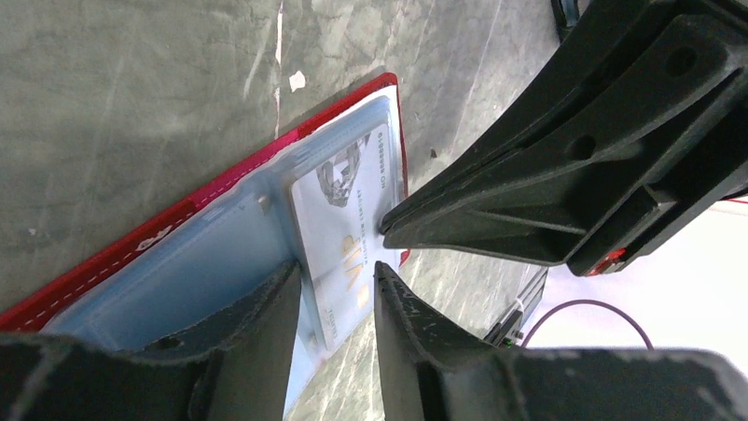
Sliding the white credit card seen at (345, 194) over to the red cover seen at (30, 314) would move it in the image in this vertical direction: down.
Which way the red cover seen at (30, 314) moves to reach the white credit card seen at (345, 194), left or right in the image: right.
Camera depth of the white credit card seen at (345, 194) relative to the red cover seen at (30, 314): farther.
